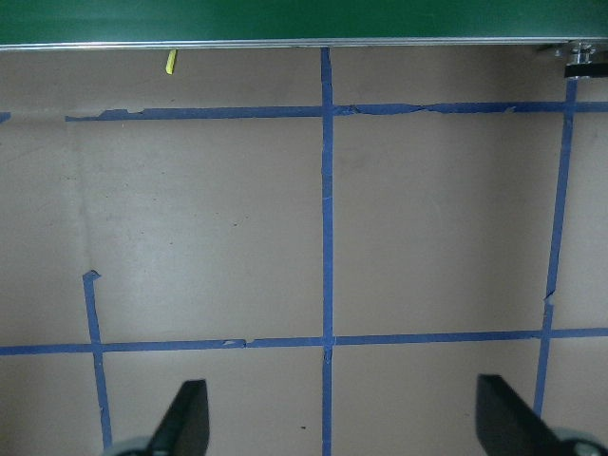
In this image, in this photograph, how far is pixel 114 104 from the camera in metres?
0.42

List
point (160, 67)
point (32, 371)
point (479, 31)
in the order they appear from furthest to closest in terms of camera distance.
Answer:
point (32, 371) → point (160, 67) → point (479, 31)

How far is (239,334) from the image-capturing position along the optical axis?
47.6 centimetres

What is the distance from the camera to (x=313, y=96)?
0.43 metres

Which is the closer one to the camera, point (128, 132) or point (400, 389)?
point (128, 132)

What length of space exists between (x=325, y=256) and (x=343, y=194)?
0.07 meters

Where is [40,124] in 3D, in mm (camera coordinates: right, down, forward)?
(-259, -99, 423)

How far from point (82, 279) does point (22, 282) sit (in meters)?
0.06

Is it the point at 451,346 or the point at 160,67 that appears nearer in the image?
the point at 160,67

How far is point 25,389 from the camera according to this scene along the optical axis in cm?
48.2

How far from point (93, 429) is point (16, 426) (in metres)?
0.09

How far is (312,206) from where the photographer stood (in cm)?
44.9

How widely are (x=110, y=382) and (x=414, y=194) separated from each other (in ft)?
1.27

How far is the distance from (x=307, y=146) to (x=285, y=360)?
233 mm

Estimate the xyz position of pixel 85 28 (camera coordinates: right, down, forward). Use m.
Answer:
(-0.173, -0.155, 0.340)

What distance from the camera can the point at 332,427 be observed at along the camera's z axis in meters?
0.50

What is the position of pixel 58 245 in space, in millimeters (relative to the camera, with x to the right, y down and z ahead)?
(-255, 19, 449)

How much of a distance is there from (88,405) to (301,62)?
0.43 m

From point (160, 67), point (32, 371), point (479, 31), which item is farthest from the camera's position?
point (32, 371)

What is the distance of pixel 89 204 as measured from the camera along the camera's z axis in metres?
0.44

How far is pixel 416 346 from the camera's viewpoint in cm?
48.6

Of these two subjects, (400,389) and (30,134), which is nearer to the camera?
(30,134)

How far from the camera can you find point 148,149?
1.417ft
